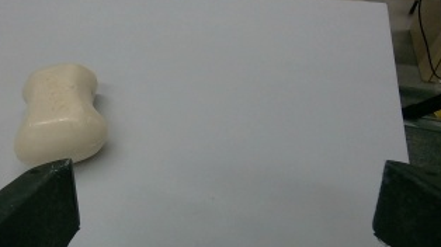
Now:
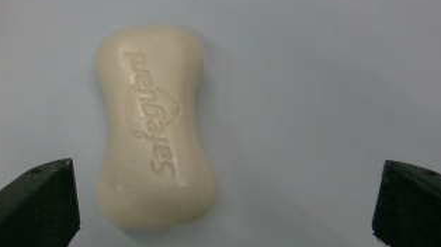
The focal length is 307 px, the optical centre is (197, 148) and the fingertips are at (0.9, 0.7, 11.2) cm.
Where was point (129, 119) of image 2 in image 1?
[39, 96]
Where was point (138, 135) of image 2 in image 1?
[45, 100]
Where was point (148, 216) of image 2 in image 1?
[50, 141]
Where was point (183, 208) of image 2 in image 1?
[77, 130]
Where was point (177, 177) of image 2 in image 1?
[70, 110]
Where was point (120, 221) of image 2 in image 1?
[27, 151]
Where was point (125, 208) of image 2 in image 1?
[32, 138]
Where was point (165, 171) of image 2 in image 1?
[61, 109]
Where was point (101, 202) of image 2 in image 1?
[14, 144]
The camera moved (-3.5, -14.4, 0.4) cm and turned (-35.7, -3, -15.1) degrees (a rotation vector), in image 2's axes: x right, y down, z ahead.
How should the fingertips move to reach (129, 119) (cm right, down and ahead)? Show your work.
Same point in image 1: (39, 96)
Lens distortion: small
With the camera's turn undone = (39, 96) rotated by (35.7, 3, 15.1) degrees = (51, -220)
Disparity in y = -220 - 119 = -339 px
Pixels from centre = -220 - 148 = -368 px
Depth = (focal length * move down - pixels from centre * move ahead) / disparity = (307 * (-14.4) - (-368) * 0.4) / (-339) = (-4420.8 - (-147.2)) / (-339) = -4273.6 / (-339) = 12.6 cm
Right of the camera = (x - centre x) * depth / focal length = (129 - 197) * 12.6 / 307 = -2.8 cm
Down from the camera = (y - centre y) * depth / focal length = (119 - 148) * 12.6 / 307 = -1.2 cm
Offset = (right, down, depth) - fingertips = (-2.8, -1.2, 12.6) - (0.9, 0.7, 11.2) = (-3.7, -1.9, 1.4) cm
Between the fingers? no
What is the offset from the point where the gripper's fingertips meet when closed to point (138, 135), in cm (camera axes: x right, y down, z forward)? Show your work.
Same point in image 1: (45, 100)
Lens distortion: small
With the camera's turn undone = (45, 100) rotated by (35.7, 3, 15.1) degrees = (60, -209)
Disparity in y = -209 - 135 = -344 px
Pixels from centre = -209 - 148 = -357 px
Depth = (focal length * move down - pixels from centre * move ahead) / disparity = (307 * (-14.4) - (-357) * 0.4) / (-344) = (-4420.8 - (-142.8)) / (-344) = -4278 / (-344) = 12.4 cm
Right of the camera = (x - centre x) * depth / focal length = (138 - 197) * 12.4 / 307 = -2.4 cm
Down from the camera = (y - centre y) * depth / focal length = (135 - 148) * 12.4 / 307 = -0.5 cm
Offset = (right, down, depth) - fingertips = (-2.4, -0.5, 12.4) - (0.9, 0.7, 11.2) = (-3.3, -1.2, 1.2) cm
Between the fingers? maybe
